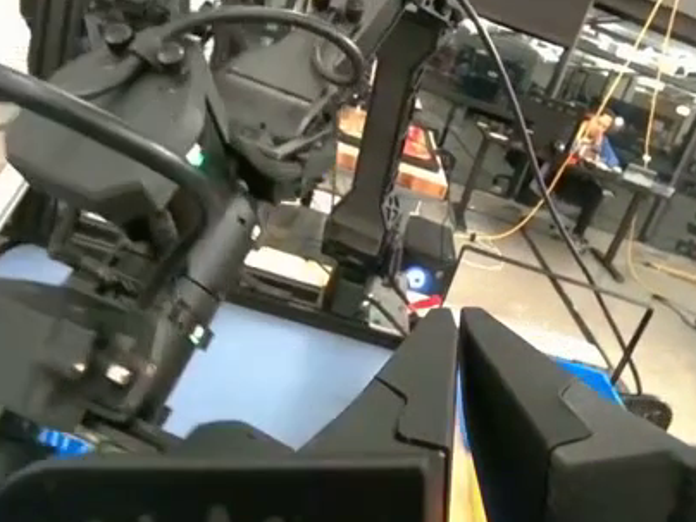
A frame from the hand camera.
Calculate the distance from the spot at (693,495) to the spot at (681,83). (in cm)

503.5

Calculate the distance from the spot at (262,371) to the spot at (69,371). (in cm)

37.7

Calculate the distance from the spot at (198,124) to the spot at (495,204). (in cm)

438.2

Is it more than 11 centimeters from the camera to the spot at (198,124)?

Yes.

